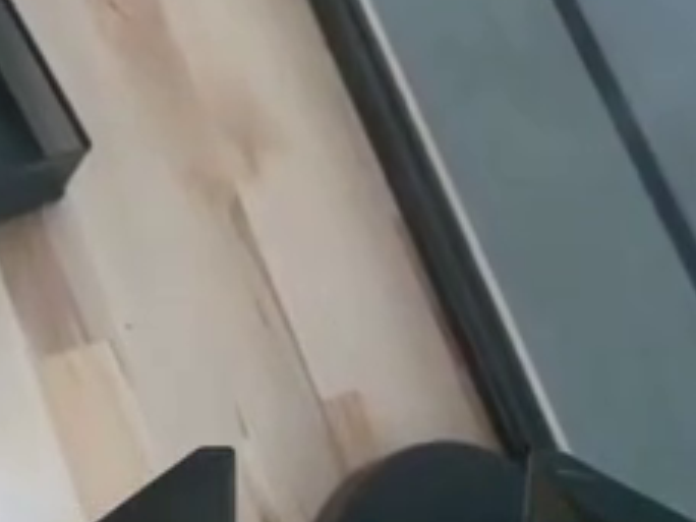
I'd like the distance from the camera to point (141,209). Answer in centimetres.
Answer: 48 centimetres
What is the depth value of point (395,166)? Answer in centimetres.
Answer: 56 centimetres
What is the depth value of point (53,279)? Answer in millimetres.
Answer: 441 millimetres
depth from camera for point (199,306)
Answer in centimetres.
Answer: 47 centimetres
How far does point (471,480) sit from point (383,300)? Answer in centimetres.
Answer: 11 centimetres
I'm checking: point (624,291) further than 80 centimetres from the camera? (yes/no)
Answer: yes
